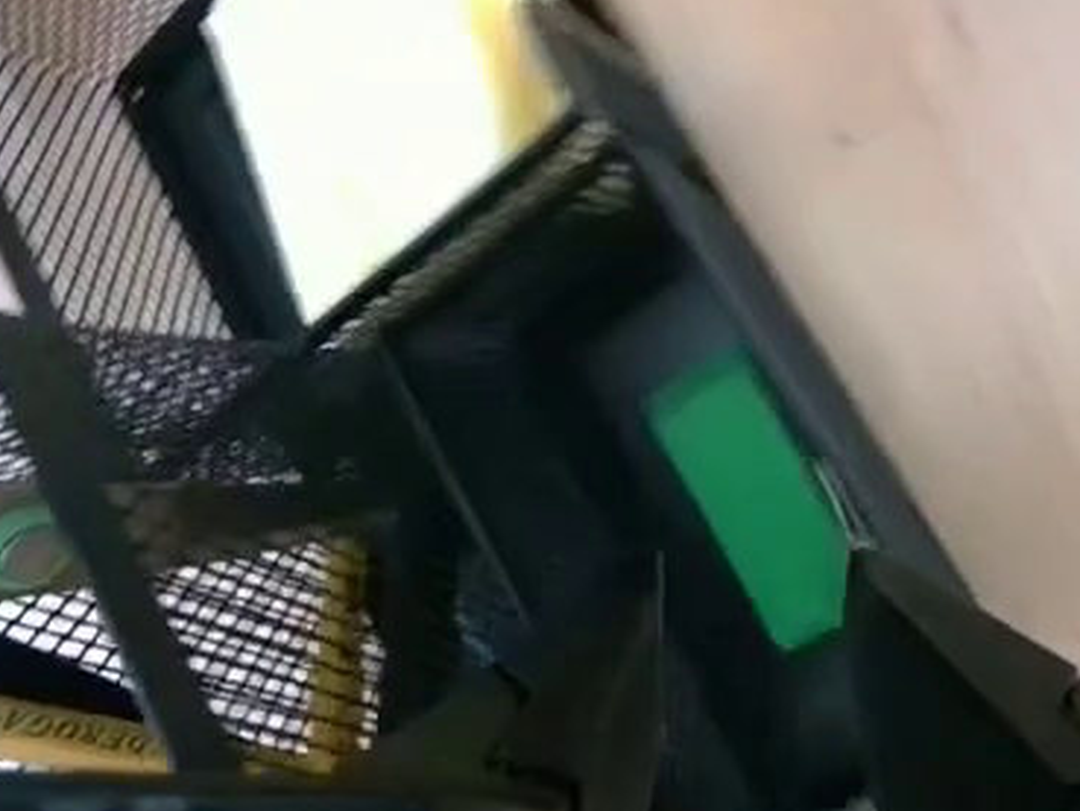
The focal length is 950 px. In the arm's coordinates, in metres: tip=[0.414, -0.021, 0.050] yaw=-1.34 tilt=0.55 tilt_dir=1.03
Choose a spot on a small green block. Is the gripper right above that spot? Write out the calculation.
Small green block: pixel (747, 507)
Where the gripper would land: (857, 555)
Offset right in the picture: about -0.015 m
Offset up in the picture: about 0.009 m
Picture right, in the arm's axes = (cos(yaw), sin(yaw)) = (cos(-1.34), sin(-1.34)) = (0.229, -0.973)
Picture up, in the arm's axes = (-sin(yaw), cos(yaw)) = (0.973, 0.229)
Move = offset right * picture right + offset up * picture up = -0.015 * (0.229, -0.973) + 0.009 * (0.973, 0.229) = (0.005, 0.017) m
Target = tip + move = (0.414, -0.021) + (0.005, 0.017) = (0.419, -0.004) m
Length of the move = sqrt(0.005^2 + 0.017^2) = 0.018 m
Lined up (within 0.02 m)? 0.018 < 0.02, so yes
